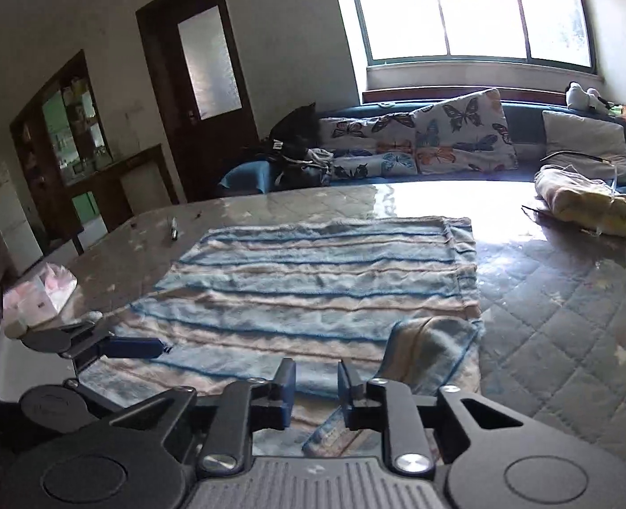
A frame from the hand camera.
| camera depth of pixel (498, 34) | 2.0m |
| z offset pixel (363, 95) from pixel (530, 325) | 2.0m |
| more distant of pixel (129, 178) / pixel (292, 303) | Pixel (129, 178) |
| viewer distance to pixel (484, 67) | 2.1m |
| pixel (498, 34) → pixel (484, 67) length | 0.4m |
